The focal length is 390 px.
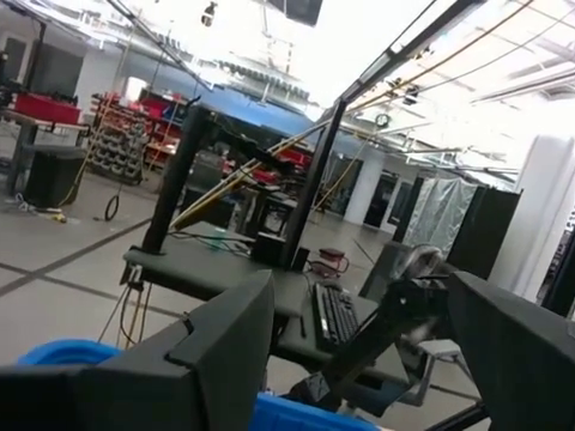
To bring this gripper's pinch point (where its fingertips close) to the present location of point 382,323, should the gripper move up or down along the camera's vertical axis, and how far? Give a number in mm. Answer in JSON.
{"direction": "down", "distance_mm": 143}

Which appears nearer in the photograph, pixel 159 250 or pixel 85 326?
pixel 159 250

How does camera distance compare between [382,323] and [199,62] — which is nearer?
[382,323]

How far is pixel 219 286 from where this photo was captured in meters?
0.941

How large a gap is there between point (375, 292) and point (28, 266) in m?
2.173

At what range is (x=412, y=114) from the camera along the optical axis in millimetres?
4794

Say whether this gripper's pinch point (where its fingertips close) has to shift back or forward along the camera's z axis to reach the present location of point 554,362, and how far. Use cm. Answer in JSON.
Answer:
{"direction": "back", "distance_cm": 4.8}

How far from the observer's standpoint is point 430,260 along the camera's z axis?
188.5 centimetres

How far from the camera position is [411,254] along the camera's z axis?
1951 mm

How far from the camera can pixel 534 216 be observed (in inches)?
130.93

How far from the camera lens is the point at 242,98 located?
16.408 feet

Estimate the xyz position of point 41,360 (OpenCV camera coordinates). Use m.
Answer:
(-0.260, 0.155, 0.437)

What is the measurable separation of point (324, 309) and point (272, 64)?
4.247 m

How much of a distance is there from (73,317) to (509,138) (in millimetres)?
4736

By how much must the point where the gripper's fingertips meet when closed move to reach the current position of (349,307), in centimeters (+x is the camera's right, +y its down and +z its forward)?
(17.5, 26.9, 110.1)

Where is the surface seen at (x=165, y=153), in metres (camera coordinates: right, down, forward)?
(-1.540, -0.791, 5.171)

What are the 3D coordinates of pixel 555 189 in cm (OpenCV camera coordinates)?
(240.5, -23.2, 323.3)

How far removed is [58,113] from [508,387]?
14.382 feet

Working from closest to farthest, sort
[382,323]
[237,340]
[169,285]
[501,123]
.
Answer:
1. [237,340]
2. [382,323]
3. [169,285]
4. [501,123]

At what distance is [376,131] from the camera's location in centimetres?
494.5

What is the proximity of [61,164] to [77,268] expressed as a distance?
4.127 ft

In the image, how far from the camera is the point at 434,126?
476.0 centimetres

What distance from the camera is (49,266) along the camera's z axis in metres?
2.680

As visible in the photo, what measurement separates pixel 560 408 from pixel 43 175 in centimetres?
412.9

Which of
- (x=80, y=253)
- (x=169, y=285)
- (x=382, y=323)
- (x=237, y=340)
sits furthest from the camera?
(x=80, y=253)

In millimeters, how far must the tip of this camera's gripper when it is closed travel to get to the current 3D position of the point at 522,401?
48

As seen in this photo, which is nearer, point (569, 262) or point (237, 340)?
point (237, 340)
